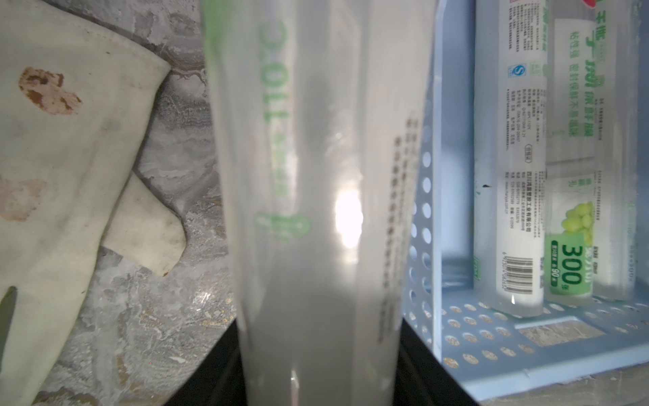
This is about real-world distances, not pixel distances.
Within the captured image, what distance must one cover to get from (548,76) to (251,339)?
26.5cm

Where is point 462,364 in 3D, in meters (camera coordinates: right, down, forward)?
(0.090, 0.102, 0.143)

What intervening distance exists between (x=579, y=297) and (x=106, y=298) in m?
0.378

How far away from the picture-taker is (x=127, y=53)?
0.155 metres

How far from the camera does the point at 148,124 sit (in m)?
0.168

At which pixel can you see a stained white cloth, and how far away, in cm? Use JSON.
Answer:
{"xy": [70, 141], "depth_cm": 15.3}

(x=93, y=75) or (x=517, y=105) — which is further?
(x=517, y=105)

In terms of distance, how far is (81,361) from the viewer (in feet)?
0.541

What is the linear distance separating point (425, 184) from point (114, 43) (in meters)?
0.222

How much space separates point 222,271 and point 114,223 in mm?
81

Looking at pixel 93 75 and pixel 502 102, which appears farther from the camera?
pixel 502 102

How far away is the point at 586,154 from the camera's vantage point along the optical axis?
0.610 feet

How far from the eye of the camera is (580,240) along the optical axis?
190mm

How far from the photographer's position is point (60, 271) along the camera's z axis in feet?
0.496

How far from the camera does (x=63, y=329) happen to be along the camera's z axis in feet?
0.514

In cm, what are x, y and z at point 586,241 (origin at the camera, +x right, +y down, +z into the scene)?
(22.3, 3.9, 18.9)

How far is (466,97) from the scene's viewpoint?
21.9cm
